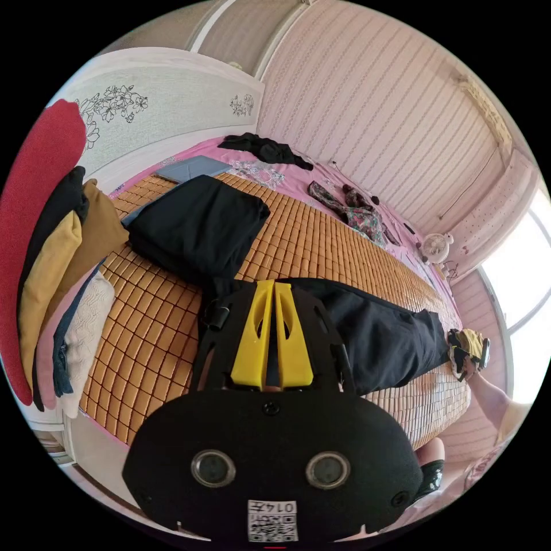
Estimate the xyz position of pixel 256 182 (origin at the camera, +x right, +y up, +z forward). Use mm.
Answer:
(-83, 399, 583)

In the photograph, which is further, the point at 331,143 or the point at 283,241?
the point at 331,143

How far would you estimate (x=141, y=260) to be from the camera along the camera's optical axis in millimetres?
261

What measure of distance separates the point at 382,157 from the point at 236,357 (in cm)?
190.0

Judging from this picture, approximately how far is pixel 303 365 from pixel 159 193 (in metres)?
0.57

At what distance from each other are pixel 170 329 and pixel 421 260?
1416mm

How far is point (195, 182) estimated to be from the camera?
1.012ft

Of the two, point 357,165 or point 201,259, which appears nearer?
point 201,259

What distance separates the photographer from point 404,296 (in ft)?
1.76

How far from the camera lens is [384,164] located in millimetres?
1122

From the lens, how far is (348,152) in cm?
115.7

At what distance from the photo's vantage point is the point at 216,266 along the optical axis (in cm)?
24.3

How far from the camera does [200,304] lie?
268mm

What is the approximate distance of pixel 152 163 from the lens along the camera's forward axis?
42.0 centimetres

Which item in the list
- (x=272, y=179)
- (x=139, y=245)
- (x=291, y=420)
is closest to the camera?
(x=291, y=420)

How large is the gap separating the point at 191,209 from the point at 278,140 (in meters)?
1.54

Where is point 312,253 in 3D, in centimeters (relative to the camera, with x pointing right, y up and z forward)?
(10.0, 7.8, 44.6)

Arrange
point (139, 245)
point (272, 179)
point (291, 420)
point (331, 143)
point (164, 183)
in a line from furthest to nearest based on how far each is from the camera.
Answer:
point (331, 143)
point (272, 179)
point (164, 183)
point (139, 245)
point (291, 420)

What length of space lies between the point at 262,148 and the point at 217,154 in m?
0.29

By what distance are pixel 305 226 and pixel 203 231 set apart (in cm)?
34.9

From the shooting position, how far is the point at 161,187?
384 millimetres

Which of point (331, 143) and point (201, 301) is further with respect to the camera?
point (331, 143)

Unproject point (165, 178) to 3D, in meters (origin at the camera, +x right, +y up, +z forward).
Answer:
(-0.385, 0.350, 0.404)
